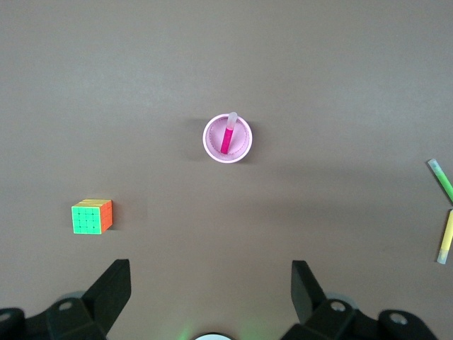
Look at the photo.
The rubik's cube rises 2.2 inches from the table.
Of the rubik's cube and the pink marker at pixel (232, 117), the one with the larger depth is the rubik's cube.
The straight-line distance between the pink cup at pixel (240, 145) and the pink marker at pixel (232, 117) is 4.3 inches.
